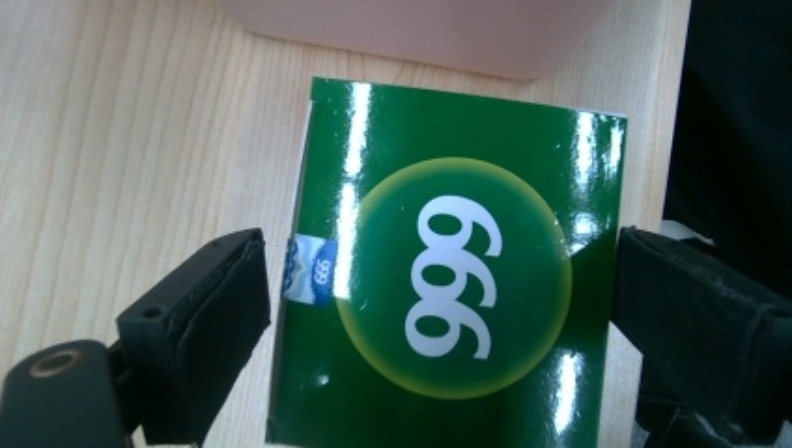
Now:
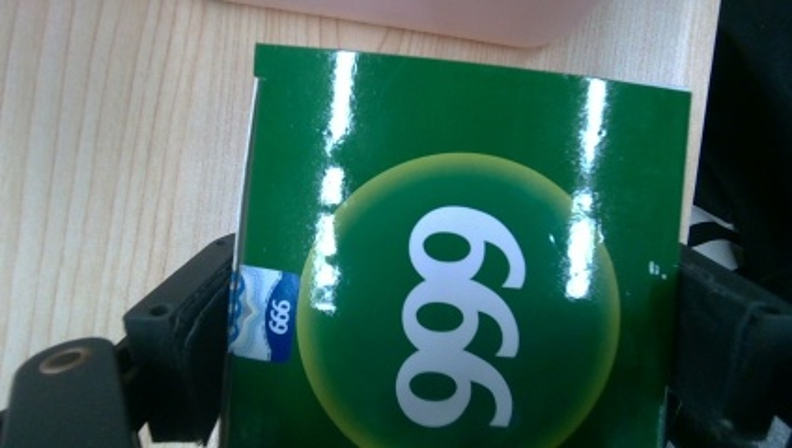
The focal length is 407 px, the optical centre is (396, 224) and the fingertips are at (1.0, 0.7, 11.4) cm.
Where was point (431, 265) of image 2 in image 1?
[433, 237]
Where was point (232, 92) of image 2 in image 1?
[273, 111]
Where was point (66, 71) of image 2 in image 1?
[139, 91]
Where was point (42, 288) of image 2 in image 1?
[108, 269]
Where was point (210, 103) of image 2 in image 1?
[254, 119]
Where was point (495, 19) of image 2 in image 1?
[493, 56]
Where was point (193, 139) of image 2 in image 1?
[239, 148]
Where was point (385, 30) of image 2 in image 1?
[402, 63]
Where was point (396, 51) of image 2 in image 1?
[411, 80]
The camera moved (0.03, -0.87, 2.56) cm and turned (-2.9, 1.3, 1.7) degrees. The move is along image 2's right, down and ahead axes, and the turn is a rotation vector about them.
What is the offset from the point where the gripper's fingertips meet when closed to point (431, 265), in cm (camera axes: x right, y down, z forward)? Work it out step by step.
Same point in image 1: (433, 237)
Lens distortion: small
With the camera's turn undone = (433, 237) rotated by (2.9, -1.3, -1.7) degrees = (424, 215)
Parallax in y = 215 - 265 = -50 px
Pixels from centre = 215 - 224 = -9 px
Depth = (focal length * move down - pixels from centre * move ahead) / parallax = (407 * (-0.87) - (-9) * 2.56) / (-50) = (-354.09 - (-23.04)) / (-50) = -331.05 / (-50) = 6.6 cm
Right of the camera = (x - centre x) * depth / focal length = (431 - 396) * 6.6 / 407 = 0.6 cm
Down from the camera = (y - centre y) * depth / focal length = (265 - 224) * 6.6 / 407 = 0.7 cm
Offset = (right, down, depth) - fingertips = (0.6, 0.7, 6.6) - (1.0, 0.7, 11.4) = (-0.4, 0.0, -4.8) cm
Would closing now pinch that exact spot? maybe
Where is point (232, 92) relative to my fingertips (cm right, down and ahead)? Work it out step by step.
Same point in image 1: (273, 111)
Lens distortion: small
With the camera's turn undone = (273, 111) rotated by (2.9, -1.3, -1.7) degrees = (257, 92)
Parallax in x = 257 - 232 = 25 px
Pixels from centre = 257 - 396 = -139 px
Depth = (focal length * move right - pixels from centre * move ahead) / parallax = (407 * 0.03 - (-139) * 2.56) / 25 = (12.21 - (-355.84)) / 25 = 368.05 / 25 = 14.7 cm
Right of the camera = (x - centre x) * depth / focal length = (232 - 396) * 14.7 / 407 = -5.9 cm
Down from the camera = (y - centre y) * depth / focal length = (92 - 224) * 14.7 / 407 = -4.8 cm
Offset = (right, down, depth) - fingertips = (-5.9, -4.8, 14.7) - (1.0, 0.7, 11.4) = (-6.9, -5.5, 3.3) cm
Would closing now pinch that exact spot? no
